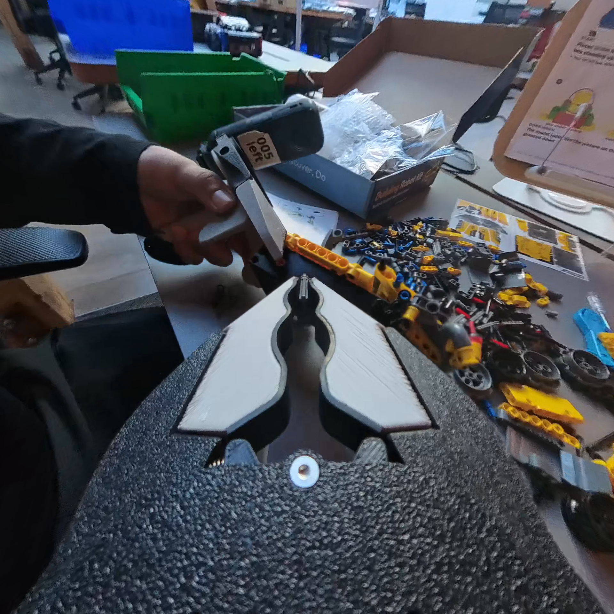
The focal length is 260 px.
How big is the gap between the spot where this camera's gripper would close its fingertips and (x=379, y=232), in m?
0.255

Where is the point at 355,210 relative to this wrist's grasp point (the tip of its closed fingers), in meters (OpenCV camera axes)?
(0.072, -0.128, 0.227)

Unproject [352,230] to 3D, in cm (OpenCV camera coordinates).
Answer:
(6.4, -10.7, 36.0)

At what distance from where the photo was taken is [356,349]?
0.088 meters

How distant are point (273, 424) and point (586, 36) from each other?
615 mm

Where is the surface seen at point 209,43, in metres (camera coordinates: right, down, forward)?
(-0.320, -0.867, 0.846)

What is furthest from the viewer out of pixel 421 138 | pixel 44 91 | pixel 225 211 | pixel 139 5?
pixel 44 91

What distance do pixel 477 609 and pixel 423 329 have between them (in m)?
0.120

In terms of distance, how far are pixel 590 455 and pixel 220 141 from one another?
379 mm

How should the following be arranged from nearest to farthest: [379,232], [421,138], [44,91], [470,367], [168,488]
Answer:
[168,488], [470,367], [379,232], [421,138], [44,91]

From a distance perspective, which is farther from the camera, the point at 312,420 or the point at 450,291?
the point at 450,291

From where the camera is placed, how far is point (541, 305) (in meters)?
0.305

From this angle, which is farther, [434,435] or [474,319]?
[474,319]

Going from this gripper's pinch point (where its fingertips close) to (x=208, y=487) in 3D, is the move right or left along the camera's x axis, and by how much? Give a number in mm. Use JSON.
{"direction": "left", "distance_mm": 18}

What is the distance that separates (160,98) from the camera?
0.451 m

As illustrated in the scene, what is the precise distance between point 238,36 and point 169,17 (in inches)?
7.36

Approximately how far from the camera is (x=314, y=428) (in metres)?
0.196

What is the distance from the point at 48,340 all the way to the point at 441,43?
2.839ft

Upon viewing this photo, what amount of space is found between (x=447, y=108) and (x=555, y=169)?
0.233 meters

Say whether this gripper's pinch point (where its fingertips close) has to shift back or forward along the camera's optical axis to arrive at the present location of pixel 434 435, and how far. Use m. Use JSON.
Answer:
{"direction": "back", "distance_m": 0.090}

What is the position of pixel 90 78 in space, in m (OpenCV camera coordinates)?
(-0.453, -0.479, 0.539)

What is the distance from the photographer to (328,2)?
95.14 inches

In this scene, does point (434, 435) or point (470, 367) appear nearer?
point (434, 435)

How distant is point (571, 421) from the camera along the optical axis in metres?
0.207

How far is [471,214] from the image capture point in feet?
1.431

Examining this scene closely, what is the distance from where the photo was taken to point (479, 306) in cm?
29.1

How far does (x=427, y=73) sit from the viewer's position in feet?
1.790
